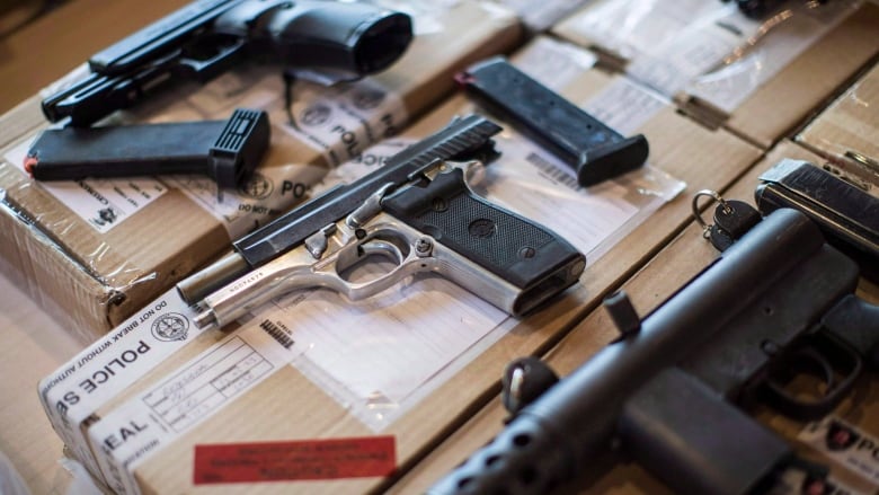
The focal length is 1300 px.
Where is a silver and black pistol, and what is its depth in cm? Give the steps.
Location: (400, 233)
Endpoints: (180, 284), (569, 244)
Apparent size = √((569 - 180)² + (284 - 244)²) = 391 px
Physical size ≈ 20.7 cm
Distance from the camera = focal length × physical size / apparent size = 1300 × 20.7 / 391 = 68.8 cm
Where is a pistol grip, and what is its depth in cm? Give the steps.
Location: (490, 238)
Endpoints: (402, 188), (571, 283)
Apparent size = √((571 - 402)² + (283 - 188)²) = 194 px
Physical size ≈ 10.1 cm
Distance from the camera = focal length × physical size / apparent size = 1300 × 10.1 / 194 = 67.7 cm
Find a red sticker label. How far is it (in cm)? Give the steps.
Location: (295, 459)
Endpoints: (196, 466), (394, 454)
Apparent size = √((394 - 196)² + (466 - 454)²) = 198 px
Physical size ≈ 9.6 cm
Distance from the camera = focal length × physical size / apparent size = 1300 × 9.6 / 198 = 63.0 cm
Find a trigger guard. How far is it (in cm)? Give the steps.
Location: (822, 372)
Endpoints: (771, 404), (858, 358)
Apparent size = √((858 - 771)² + (404 - 358)²) = 98 px
Physical size ≈ 4.7 cm
Distance from the camera = focal length × physical size / apparent size = 1300 × 4.7 / 98 = 62.3 cm
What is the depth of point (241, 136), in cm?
75.4
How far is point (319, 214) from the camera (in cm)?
70.0
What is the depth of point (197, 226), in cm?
73.8
